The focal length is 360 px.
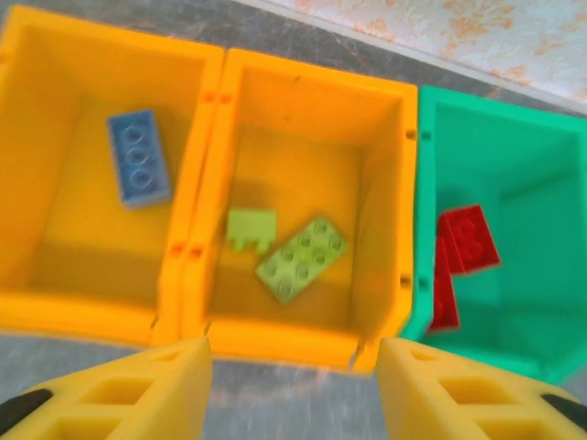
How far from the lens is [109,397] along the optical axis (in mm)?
71

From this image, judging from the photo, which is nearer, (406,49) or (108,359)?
(108,359)

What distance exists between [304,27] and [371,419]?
32.0 cm

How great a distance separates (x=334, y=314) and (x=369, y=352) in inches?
1.96

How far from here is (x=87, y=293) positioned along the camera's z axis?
243 millimetres

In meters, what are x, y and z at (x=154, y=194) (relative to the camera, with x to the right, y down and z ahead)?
(-0.089, -0.017, 0.239)

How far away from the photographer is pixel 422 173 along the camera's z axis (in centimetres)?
21.1

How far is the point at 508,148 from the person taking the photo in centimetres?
25.6

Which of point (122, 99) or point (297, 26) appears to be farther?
point (297, 26)

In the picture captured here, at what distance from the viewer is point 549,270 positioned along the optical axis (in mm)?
241

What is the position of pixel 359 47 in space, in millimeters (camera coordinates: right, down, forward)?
(62, -155, 319)

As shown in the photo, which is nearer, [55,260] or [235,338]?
[235,338]

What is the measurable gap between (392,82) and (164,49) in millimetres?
138

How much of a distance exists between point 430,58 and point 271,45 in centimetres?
15.5

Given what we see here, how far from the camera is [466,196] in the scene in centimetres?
29.4

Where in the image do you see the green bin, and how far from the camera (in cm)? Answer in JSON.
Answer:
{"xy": [550, 183], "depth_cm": 25.0}

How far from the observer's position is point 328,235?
264 mm

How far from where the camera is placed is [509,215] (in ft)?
0.928
